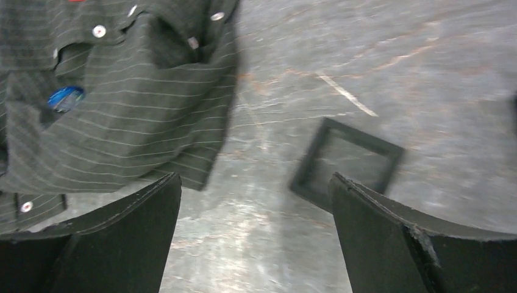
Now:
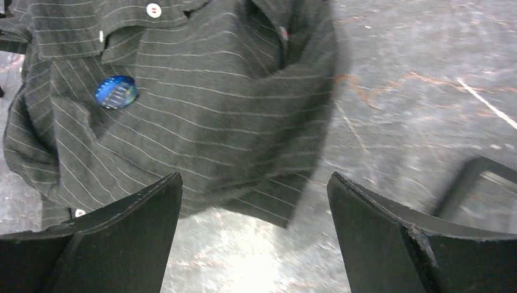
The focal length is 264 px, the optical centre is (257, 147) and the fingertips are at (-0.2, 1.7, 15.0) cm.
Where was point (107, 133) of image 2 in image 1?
[54, 124]
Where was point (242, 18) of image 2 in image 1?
[155, 28]
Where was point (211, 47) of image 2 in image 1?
[134, 50]
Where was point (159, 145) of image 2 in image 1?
[94, 125]
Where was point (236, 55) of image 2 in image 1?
[146, 52]
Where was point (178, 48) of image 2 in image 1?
[116, 58]
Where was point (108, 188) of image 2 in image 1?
[51, 167]
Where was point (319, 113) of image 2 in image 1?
[223, 100]
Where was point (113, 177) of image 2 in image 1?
[57, 158]
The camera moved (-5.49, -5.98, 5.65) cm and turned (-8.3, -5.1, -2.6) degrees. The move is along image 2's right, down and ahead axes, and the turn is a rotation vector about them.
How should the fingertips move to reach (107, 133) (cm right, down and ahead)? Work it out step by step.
Same point in image 1: (54, 124)
Lens distortion: small
With the camera's turn undone = (54, 124) rotated by (8.3, 5.1, 2.6) degrees = (87, 79)
Shift in y = 79 − 133 = -54 px
Pixels from centre = 79 − 147 = -68 px
Depth = (focal length × move down − pixels from centre × move ahead) ÷ shift = (264 × (-5.98) − (-68) × 5.65) ÷ (-54) = (-1578.72 − (-384.2)) ÷ (-54) = -1194.52 ÷ (-54) = 22.1 cm
Right of the camera = (x − centre x) × depth ÷ focal length = (107 − 257) × 22.1 ÷ 264 = -12.6 cm
Down from the camera = (y − centre y) × depth ÷ focal length = (133 − 147) × 22.1 ÷ 264 = -1.2 cm
Offset = (right, down, depth) − fingertips = (-12.6, -1.2, 22.1) − (-0.2, 1.7, 15.0) = (-12.4, -2.9, 7.1) cm
Would the fingertips close on that exact spot? no
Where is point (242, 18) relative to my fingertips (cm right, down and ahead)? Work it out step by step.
Same point in image 1: (155, 28)
Lens distortion: small
With the camera's turn undone = (155, 28) rotated by (8.3, 5.1, 2.6) degrees = (181, -21)
Shift in x = 181 − 242 = -61 px
Pixels from centre = 181 − 257 = -76 px
Depth = (focal length × move right − pixels from centre × move ahead) ÷ shift = (264 × (-5.49) − (-76) × 5.65) ÷ (-61) = (-1449.36 − (-429.4)) ÷ (-61) = -1019.96 ÷ (-61) = 16.7 cm
Right of the camera = (x − centre x) × depth ÷ focal length = (242 − 257) × 16.7 ÷ 264 = -0.9 cm
Down from the camera = (y − centre y) × depth ÷ focal length = (18 − 147) × 16.7 ÷ 264 = -8.2 cm
Offset = (right, down, depth) − fingertips = (-0.9, -8.2, 16.7) − (-0.2, 1.7, 15.0) = (-0.7, -9.9, 1.7) cm
Would the fingertips close on that exact spot? no
